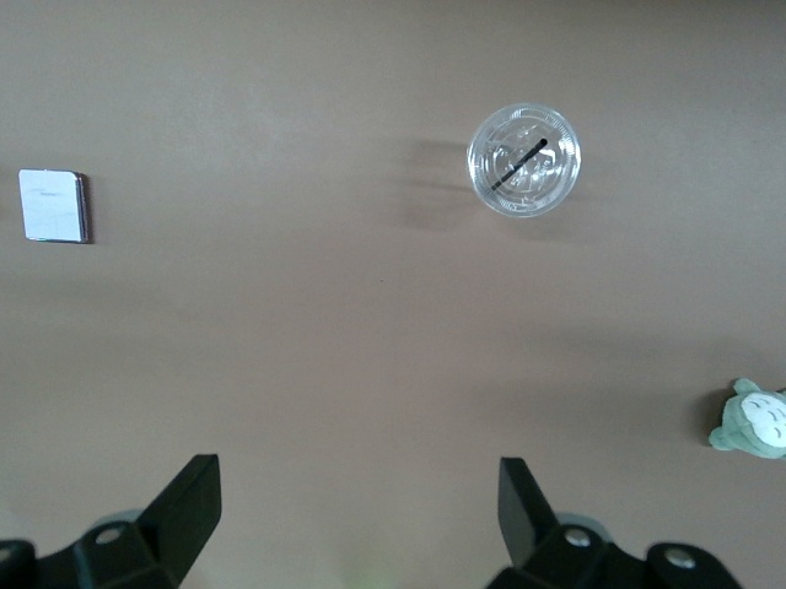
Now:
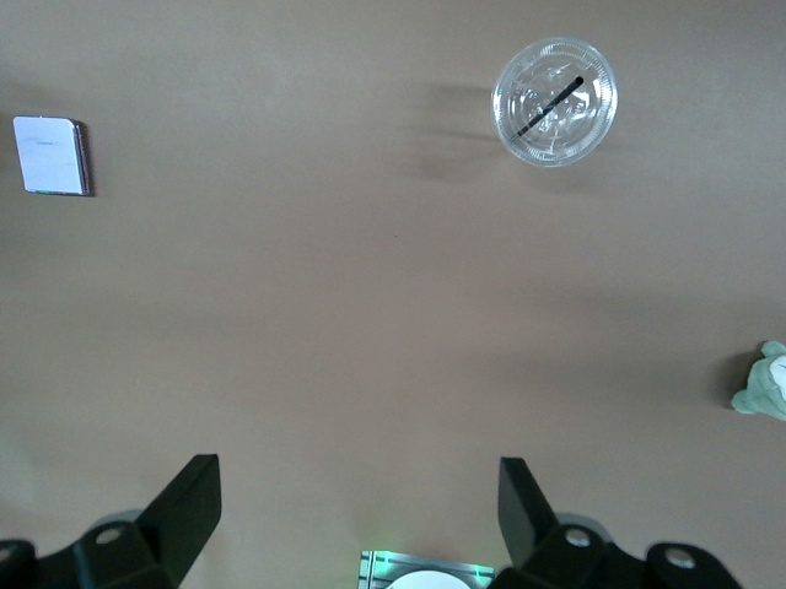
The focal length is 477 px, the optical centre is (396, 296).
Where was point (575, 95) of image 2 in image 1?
[542, 152]
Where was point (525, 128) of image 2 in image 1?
[498, 182]
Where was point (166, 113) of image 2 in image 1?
[165, 166]
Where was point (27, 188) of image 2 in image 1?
[28, 236]
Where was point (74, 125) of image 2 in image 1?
[77, 177]
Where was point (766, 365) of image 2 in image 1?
[738, 402]
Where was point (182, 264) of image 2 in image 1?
[175, 308]
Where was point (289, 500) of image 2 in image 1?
[276, 545]
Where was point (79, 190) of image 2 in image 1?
[78, 238]
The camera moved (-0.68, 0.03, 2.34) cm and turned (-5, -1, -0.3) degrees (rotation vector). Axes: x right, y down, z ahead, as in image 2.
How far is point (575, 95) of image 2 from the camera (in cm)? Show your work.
Same point in image 1: (542, 152)
Lens distortion: small
With the camera's turn undone = (542, 152) rotated by (5, 1, 0.3) degrees = (557, 105)
Shift in x = 557 - 575 = -18 px
Pixels from centre = 557 - 396 = 161 px
Depth = (focal length * move right - pixels from centre * move ahead) / shift = (477 * (-0.68) - 161 * 2.34) / (-18) = (-324.36 - 376.74) / (-18) = -701.1 / (-18) = 39.0 cm
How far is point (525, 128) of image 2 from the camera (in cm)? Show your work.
Same point in image 1: (498, 182)
Lens distortion: small
With the camera's turn undone = (498, 182) rotated by (5, 1, 0.3) degrees = (510, 137)
Shift in x = 510 - 525 = -15 px
Pixels from centre = 510 - 396 = 114 px
Depth = (focal length * move right - pixels from centre * move ahead) / shift = (477 * (-0.68) - 114 * 2.34) / (-15) = (-324.36 - 266.76) / (-15) = -591.12 / (-15) = 39.4 cm
